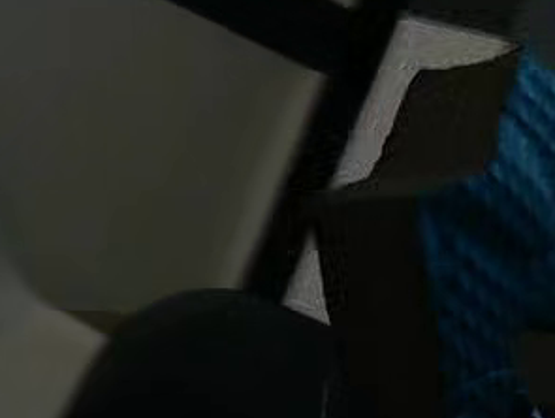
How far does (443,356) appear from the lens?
0.244 ft

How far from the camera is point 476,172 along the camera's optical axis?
7.7 centimetres

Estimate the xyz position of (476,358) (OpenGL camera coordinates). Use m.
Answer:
(0.020, -0.015, -0.074)

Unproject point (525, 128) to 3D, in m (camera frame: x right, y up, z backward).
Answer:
(0.028, 0.009, -0.084)

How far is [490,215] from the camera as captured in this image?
7.6cm

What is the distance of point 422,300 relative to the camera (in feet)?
0.25

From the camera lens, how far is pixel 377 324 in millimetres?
78

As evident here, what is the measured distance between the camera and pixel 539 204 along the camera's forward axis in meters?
0.09

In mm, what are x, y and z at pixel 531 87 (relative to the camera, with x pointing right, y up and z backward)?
(29, 14, -86)

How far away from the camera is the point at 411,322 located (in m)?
0.08

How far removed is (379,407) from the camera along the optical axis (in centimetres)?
7.8

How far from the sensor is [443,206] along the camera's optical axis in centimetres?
7.3
